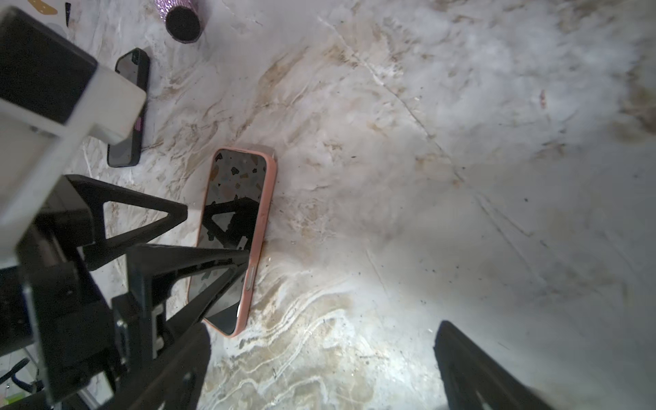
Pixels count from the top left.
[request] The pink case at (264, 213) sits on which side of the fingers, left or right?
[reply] left
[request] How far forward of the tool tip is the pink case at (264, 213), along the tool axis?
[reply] roughly 109 mm
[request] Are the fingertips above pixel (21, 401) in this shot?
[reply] yes
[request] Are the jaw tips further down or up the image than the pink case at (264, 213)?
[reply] down
